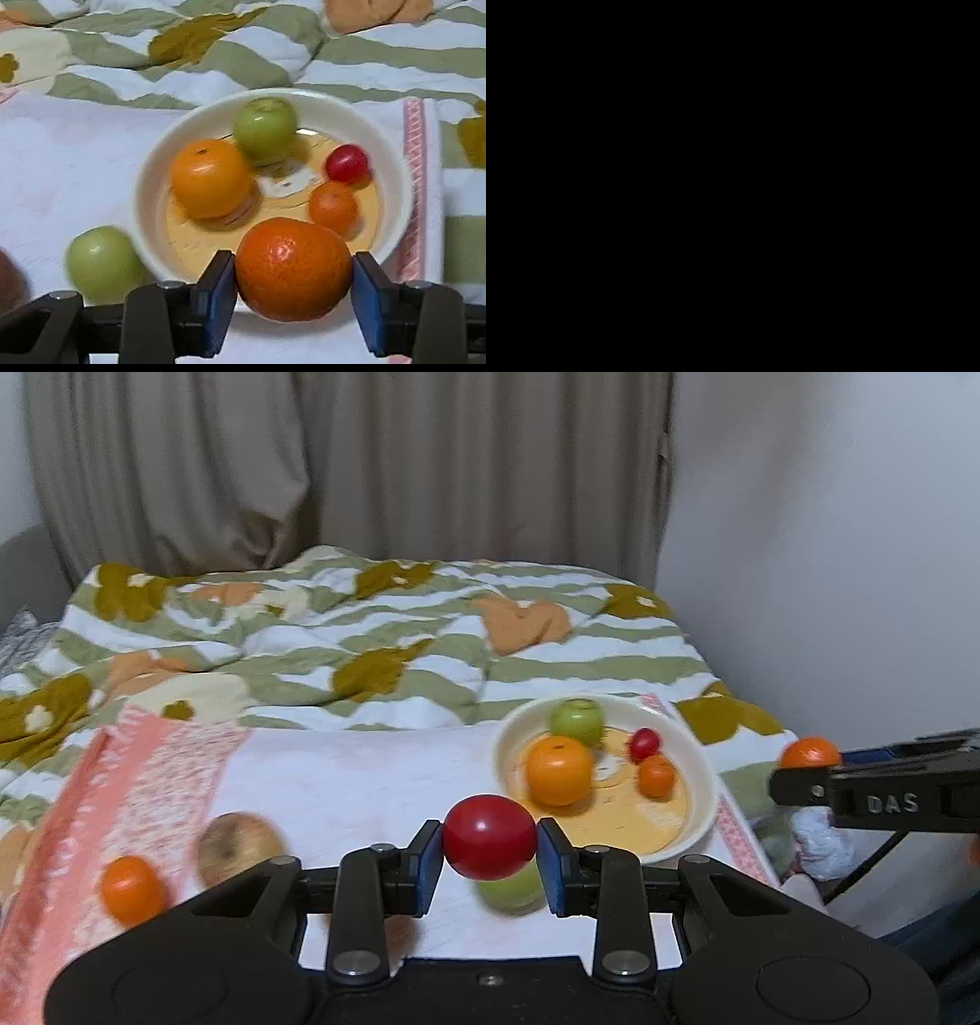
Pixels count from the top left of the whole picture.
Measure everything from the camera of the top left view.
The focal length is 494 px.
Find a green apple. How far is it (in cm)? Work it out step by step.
Pixel: (266, 129)
Opposite edges: (259, 98), (273, 166)
Span in the image = √((273 - 259)² + (166 - 98)²) = 69 px
Real span ≈ 5.2 cm
Distance = focal length × real span / span in the image = 494 × 5.2 / 69 = 37.2 cm
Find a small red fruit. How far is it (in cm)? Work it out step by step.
Pixel: (348, 163)
Opposite edges: (323, 165), (370, 165)
Span in the image = 370 - 323 = 47 px
Real span ≈ 3.5 cm
Distance = focal length × real span / span in the image = 494 × 3.5 / 47 = 36.8 cm
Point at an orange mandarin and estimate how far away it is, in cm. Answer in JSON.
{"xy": [294, 275], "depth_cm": 12.8}
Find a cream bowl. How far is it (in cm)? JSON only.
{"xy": [159, 170], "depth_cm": 37.2}
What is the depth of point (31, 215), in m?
0.373
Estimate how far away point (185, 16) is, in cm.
93.7
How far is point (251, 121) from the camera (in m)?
0.367
